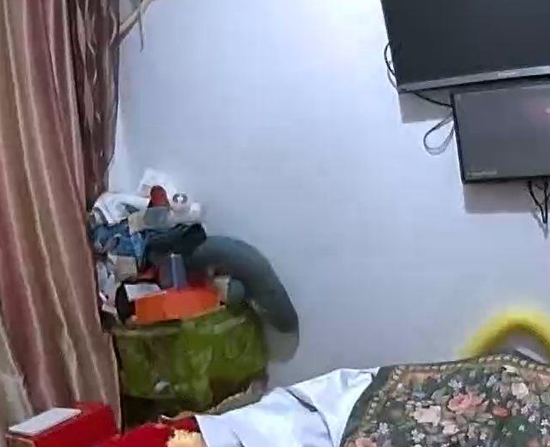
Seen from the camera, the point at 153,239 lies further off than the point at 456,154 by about 1.0 feet.
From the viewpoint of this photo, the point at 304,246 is 6.5 feet away.
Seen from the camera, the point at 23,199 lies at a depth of 6.1 feet.
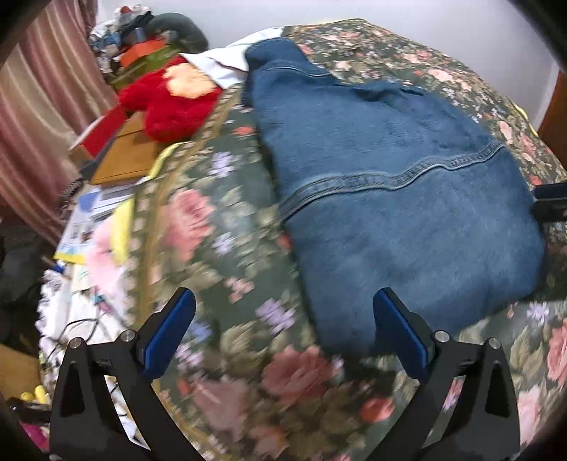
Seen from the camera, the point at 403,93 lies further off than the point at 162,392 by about 0.1 feet.
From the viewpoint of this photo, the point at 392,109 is 0.6 feet away.
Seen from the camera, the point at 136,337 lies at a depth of 0.2 feet.
